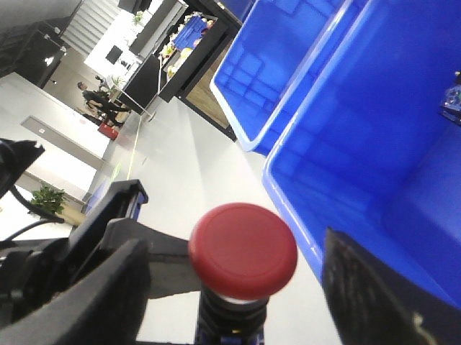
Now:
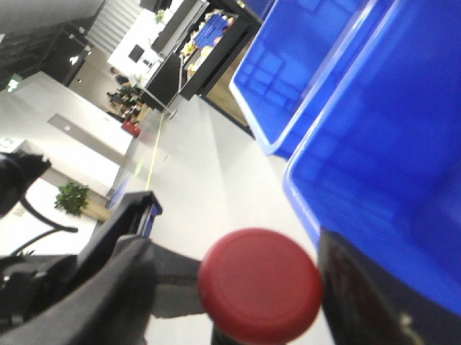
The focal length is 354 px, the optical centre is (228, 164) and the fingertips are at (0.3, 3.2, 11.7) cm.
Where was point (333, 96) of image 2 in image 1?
[309, 94]
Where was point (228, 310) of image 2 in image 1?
[217, 270]
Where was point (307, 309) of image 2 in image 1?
[286, 266]
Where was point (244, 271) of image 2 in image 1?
[230, 235]
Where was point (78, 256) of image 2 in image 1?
[69, 238]
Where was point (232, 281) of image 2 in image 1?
[220, 246]
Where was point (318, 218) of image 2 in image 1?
[296, 209]
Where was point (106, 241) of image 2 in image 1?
[95, 225]
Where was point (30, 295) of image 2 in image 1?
[28, 272]
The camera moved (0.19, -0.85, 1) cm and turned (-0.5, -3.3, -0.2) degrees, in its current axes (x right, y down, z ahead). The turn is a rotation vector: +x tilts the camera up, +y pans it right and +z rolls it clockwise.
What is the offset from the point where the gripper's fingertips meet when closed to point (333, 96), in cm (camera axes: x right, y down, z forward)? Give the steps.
Same point in image 1: (309, 94)
Lens distortion: small
Corrected for the turn = (309, 94) rotated by (0.5, 3.3, 0.2) degrees = (331, 90)
Parallax in y = 90 - 96 = -6 px, too small to triangulate
Depth by eye ≈ 34.3 cm
Right of the camera = (x - centre x) · depth / focal length = (333 - 228) · 34.3 / 354 = 10.2 cm
Down from the camera = (y - centre y) · depth / focal length = (96 - 164) · 34.3 / 354 = -6.6 cm
Offset = (right, down, depth) - fingertips = (10.2, -6.6, 34.3) - (0.3, 3.2, 11.7) = (9.9, -9.8, 22.6) cm
Between the fingers? no
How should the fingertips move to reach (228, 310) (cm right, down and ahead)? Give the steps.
Same point in image 1: (217, 270)
Lens distortion: small
Corrected for the turn = (217, 270) rotated by (0.5, 3.3, 0.2) degrees = (237, 267)
Parallax in y = 267 - 310 = -43 px
Pixels from centre = 267 - 164 = 103 px
Depth = (focal length · move down - pixels from centre · move ahead) / parallax = (354 · (-0.85) - 103 · 1) / (-43) = (-300.9 - 103) / (-43) = -403.9 / (-43) = 9.4 cm
Right of the camera = (x - centre x) · depth / focal length = (228 - 228) · 9.4 / 354 = 0.0 cm
Down from the camera = (y - centre y) · depth / focal length = (310 - 164) · 9.4 / 354 = 3.9 cm
Offset = (right, down, depth) - fingertips = (0.0, 3.9, 9.4) - (0.3, 3.2, 11.7) = (-0.3, 0.7, -2.3) cm
Between the fingers? yes
